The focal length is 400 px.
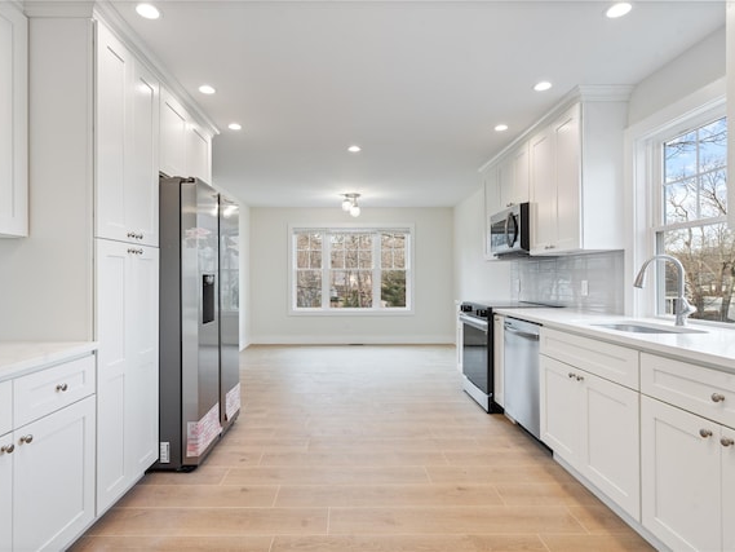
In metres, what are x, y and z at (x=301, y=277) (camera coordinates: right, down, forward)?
(-1.21, 0.02, 7.18)

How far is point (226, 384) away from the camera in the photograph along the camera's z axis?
2.92m

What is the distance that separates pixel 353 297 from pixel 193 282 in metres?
4.93

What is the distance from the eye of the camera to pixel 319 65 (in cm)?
237

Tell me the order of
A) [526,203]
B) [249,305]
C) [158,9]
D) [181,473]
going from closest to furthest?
[158,9] < [181,473] < [526,203] < [249,305]

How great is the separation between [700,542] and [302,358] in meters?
4.84

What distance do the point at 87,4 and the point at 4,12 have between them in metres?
0.32

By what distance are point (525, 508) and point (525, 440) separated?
943 mm

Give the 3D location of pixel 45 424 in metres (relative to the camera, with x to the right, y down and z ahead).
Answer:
(-1.23, 0.57, 1.46)

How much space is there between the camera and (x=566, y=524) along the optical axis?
196cm

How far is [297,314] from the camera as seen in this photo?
7.05 metres

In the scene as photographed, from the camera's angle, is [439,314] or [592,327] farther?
[439,314]

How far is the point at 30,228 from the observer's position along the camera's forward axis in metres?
1.77

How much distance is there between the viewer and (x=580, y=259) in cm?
337

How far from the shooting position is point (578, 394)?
2.27 metres

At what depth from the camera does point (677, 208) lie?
255 cm

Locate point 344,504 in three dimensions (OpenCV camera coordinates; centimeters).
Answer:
(-13, 120, 208)

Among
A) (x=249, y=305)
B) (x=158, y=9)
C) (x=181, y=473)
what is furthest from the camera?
(x=249, y=305)

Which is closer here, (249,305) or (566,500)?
(566,500)

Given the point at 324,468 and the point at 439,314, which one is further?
the point at 439,314

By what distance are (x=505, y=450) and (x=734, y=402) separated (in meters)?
1.63

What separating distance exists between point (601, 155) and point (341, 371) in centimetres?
359

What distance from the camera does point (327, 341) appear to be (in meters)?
7.04
